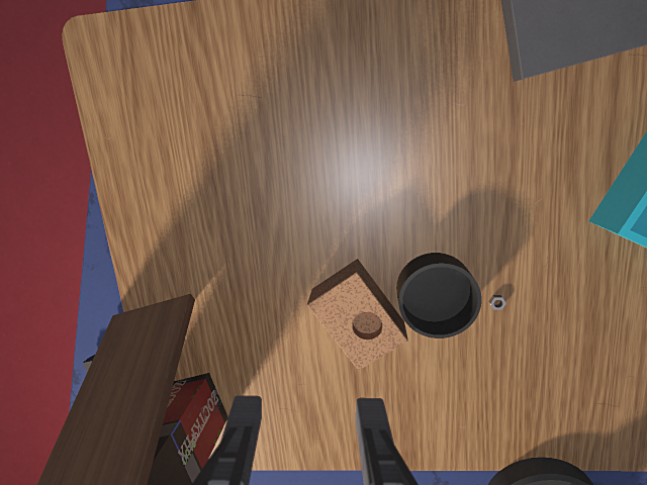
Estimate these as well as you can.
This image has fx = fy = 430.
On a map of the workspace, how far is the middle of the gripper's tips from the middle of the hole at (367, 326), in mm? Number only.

52

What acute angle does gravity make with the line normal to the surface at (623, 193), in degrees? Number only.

90

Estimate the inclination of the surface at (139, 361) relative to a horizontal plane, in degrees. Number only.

65

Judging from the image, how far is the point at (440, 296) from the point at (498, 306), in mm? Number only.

43

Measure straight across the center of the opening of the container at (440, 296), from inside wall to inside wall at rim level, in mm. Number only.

50

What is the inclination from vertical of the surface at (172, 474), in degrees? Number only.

0

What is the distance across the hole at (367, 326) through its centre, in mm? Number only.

21

